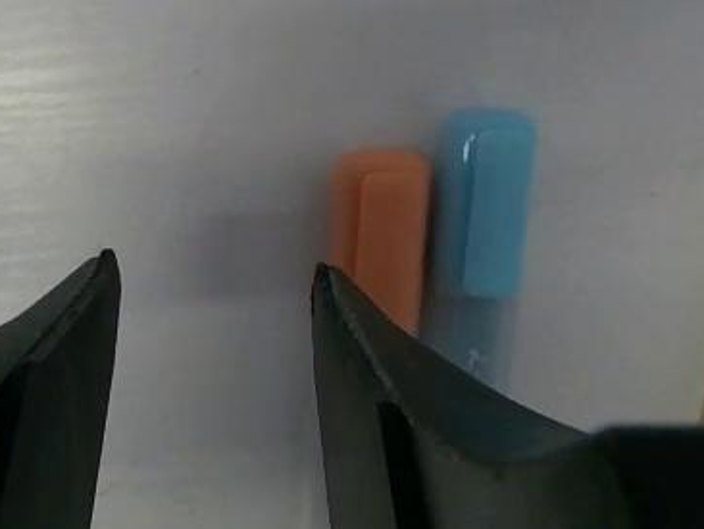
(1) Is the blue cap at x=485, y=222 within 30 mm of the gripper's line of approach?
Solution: no
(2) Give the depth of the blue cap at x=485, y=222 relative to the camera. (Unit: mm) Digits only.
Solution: 180
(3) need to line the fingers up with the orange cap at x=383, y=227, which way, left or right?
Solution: right
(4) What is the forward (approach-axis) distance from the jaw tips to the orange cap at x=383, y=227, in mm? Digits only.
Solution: 26
